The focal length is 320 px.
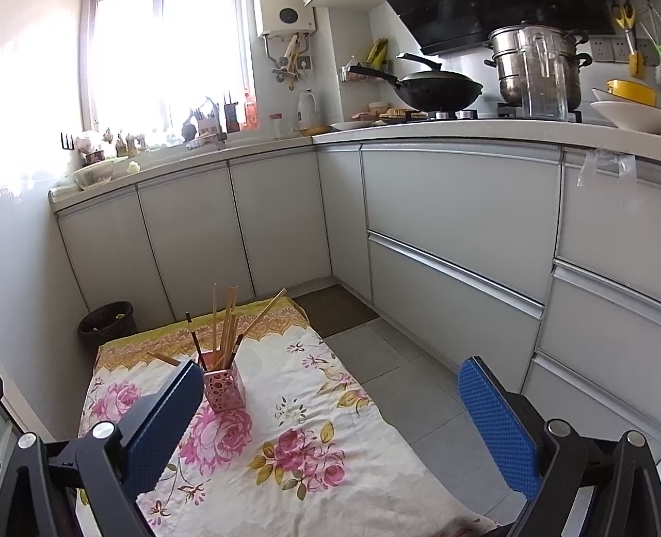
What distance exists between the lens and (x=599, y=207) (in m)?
0.392

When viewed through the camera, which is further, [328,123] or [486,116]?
[328,123]

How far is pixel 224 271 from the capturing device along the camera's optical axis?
138.4 cm

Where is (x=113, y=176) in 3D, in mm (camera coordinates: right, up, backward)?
(-1067, 458, -1256)

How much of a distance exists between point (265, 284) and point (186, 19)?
5.850 feet

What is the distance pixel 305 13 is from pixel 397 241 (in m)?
1.552

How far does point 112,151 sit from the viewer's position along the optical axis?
4.674 ft

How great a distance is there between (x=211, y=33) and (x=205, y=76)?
0.320 meters

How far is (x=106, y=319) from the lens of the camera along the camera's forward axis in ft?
3.623

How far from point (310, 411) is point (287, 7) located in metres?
2.008

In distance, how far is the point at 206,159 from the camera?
1.187 metres

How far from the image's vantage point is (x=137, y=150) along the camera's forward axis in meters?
1.505

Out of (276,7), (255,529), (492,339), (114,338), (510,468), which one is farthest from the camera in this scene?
(276,7)

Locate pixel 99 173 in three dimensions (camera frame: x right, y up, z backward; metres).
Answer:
(-1.100, 0.461, -1.176)

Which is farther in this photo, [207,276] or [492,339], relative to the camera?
[207,276]

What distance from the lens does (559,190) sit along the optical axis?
0.463m

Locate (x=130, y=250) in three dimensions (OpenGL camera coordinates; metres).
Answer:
(-0.848, 0.078, -1.161)

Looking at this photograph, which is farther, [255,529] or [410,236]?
[410,236]

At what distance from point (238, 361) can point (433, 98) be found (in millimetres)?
993

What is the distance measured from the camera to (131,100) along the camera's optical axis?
4.783ft

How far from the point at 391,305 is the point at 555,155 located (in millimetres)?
833

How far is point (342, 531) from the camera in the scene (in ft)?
1.031

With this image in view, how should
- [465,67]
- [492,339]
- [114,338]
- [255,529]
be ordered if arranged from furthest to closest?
[465,67] > [114,338] > [492,339] > [255,529]
